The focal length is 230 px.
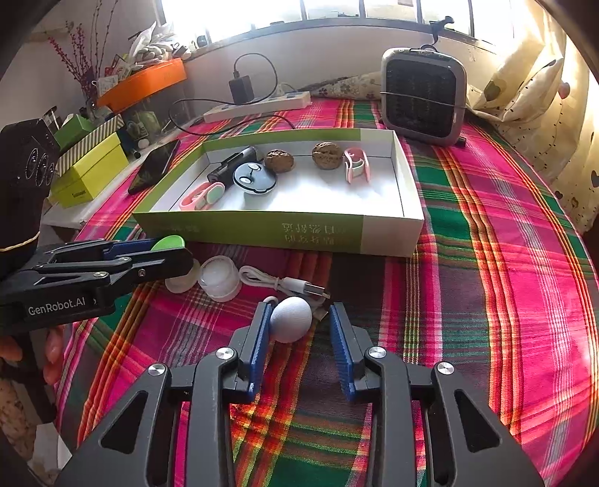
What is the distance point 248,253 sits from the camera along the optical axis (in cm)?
17.1

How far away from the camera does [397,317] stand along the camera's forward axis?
12.2cm

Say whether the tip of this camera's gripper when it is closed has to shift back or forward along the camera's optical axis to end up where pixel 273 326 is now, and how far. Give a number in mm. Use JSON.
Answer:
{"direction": "back", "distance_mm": 20}

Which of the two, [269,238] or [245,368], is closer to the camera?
[245,368]

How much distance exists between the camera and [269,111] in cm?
42.8

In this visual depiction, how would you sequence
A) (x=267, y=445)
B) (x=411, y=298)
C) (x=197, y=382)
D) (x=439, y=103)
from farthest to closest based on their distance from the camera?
(x=439, y=103) → (x=411, y=298) → (x=267, y=445) → (x=197, y=382)

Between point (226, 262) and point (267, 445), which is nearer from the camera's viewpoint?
point (267, 445)

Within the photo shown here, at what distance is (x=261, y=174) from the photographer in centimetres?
21.4

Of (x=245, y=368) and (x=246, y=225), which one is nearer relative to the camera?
(x=245, y=368)

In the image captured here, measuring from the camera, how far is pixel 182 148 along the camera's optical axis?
37.3cm

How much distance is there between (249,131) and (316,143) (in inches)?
7.06

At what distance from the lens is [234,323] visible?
135mm

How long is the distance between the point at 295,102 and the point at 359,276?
0.41 m

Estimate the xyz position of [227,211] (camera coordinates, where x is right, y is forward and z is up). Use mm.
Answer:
(-47, 147, 27)

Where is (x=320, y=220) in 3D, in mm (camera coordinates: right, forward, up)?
(14, 136, 18)

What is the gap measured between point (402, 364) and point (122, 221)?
1.100 feet

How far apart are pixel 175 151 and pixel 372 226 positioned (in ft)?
1.27

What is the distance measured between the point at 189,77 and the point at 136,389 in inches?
30.10

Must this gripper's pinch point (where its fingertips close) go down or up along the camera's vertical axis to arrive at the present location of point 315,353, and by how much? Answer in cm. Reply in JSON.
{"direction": "down", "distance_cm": 1.9}

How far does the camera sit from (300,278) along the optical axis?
5.91 inches

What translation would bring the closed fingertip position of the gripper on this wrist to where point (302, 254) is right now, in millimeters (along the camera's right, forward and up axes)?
(2, 33, 34)

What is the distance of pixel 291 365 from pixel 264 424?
0.04 metres

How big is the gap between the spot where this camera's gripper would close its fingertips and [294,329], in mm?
20

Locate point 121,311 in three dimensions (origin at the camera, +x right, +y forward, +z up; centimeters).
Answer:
(-15.2, 15.1, -5.1)

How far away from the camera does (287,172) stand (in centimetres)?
23.4

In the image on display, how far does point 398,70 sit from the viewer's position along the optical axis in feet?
0.67

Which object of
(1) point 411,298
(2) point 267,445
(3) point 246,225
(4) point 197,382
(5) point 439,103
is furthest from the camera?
(5) point 439,103
